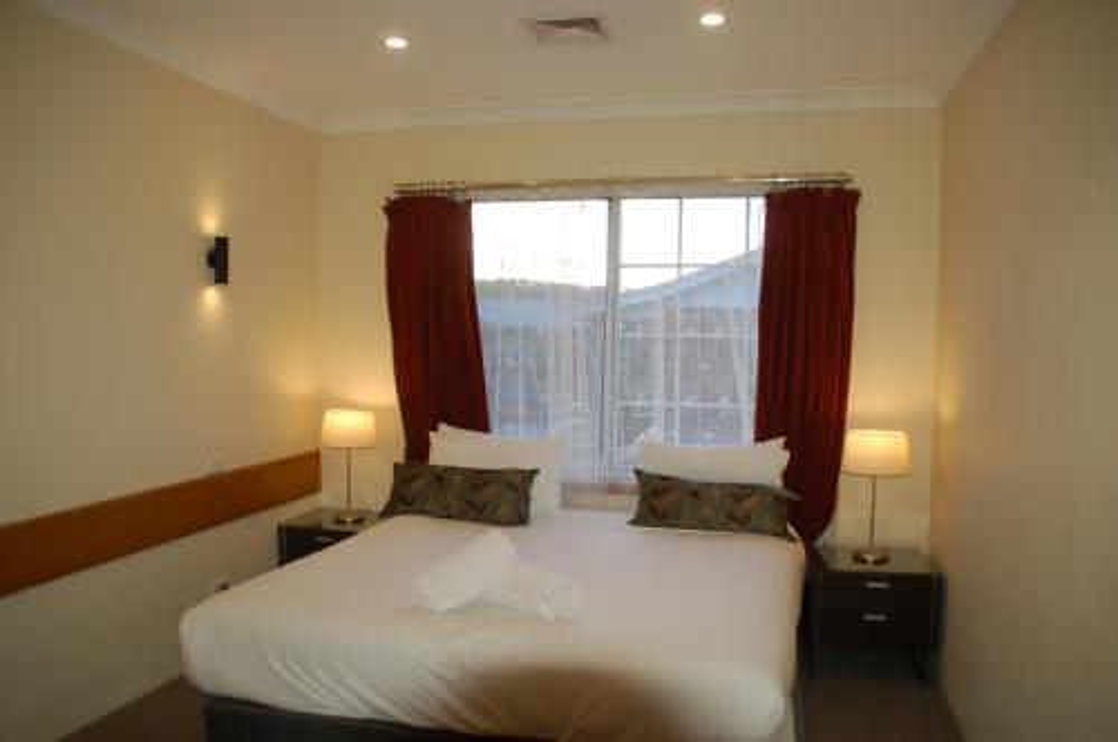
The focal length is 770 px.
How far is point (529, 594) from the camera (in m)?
2.441
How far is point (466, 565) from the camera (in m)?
2.480
